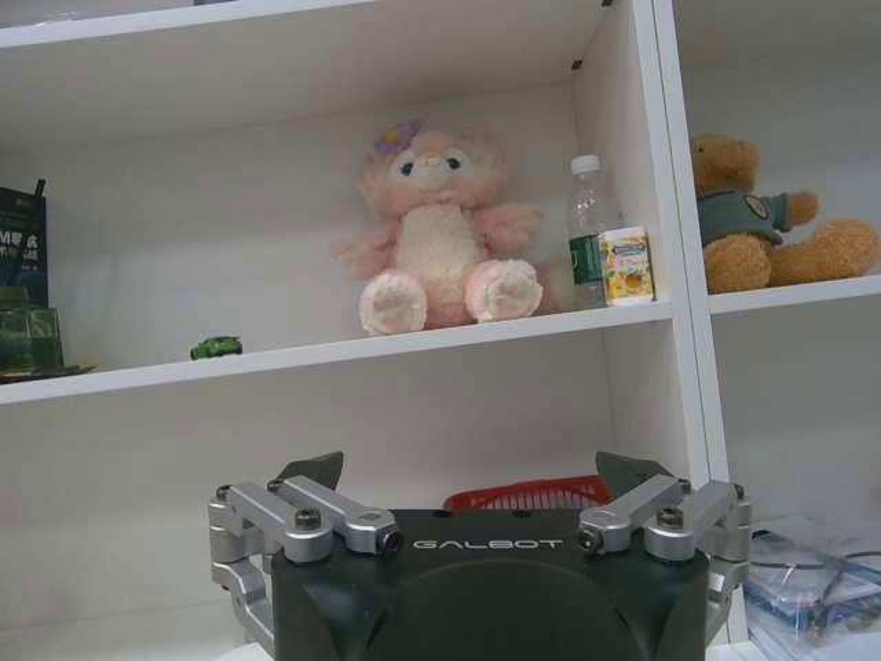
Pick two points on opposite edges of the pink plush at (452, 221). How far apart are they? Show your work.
Actual size ≈ 20.0 cm
Opposite edges: (373, 231), (539, 211)
Size in the image = √((539 − 373)² + (231 − 211)²) = 167 px
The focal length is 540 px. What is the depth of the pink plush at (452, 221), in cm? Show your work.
Distance = focal length × actual size ÷ size in the image = 540 × 20.0 ÷ 167 = 64.7 cm
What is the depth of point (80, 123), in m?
0.695
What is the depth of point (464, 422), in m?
0.770
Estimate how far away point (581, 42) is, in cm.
65.5
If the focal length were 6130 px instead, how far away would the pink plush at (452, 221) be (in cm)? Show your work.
Distance = focal length × actual size ÷ size in the image = 6130 × 20.0 ÷ 167 = 734.1 cm
